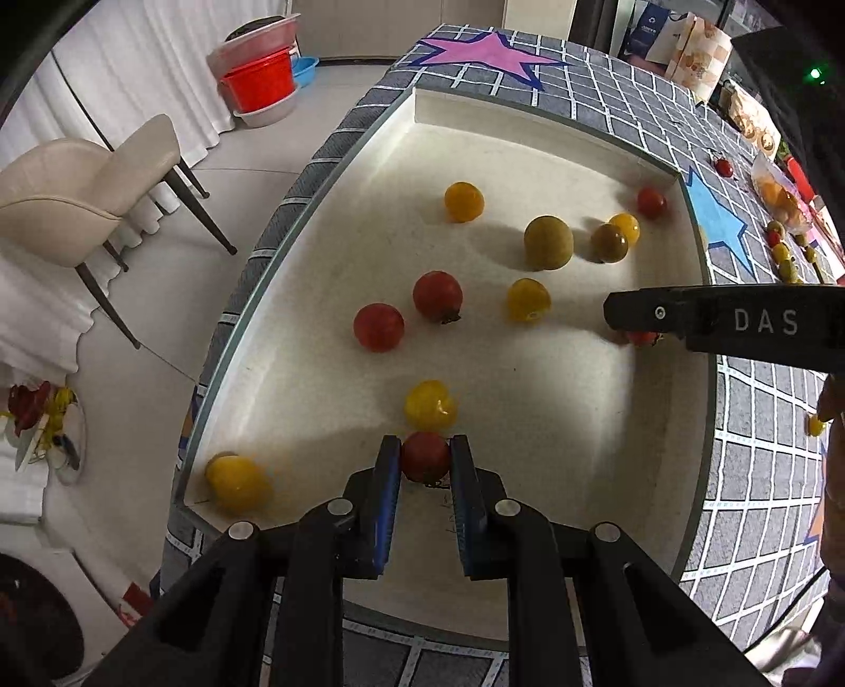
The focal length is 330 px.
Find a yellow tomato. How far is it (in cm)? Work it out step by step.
Location: (429, 406)
Edge pixels: (404, 402), (457, 408)
Size in pixels = sqrt((457 - 404)^2 + (408 - 402)^2) = 53 px
Physical size ≈ 2.1 cm
Depth = focal length * physical size / size in pixels = 330 * 2.1 / 53 = 13.1 cm
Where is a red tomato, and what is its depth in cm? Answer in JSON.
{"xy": [425, 456], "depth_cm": 11.1}
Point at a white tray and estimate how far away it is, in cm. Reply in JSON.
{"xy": [528, 122], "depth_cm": 17.8}
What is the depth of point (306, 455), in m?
0.131
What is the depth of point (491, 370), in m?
0.142
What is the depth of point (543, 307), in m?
0.136
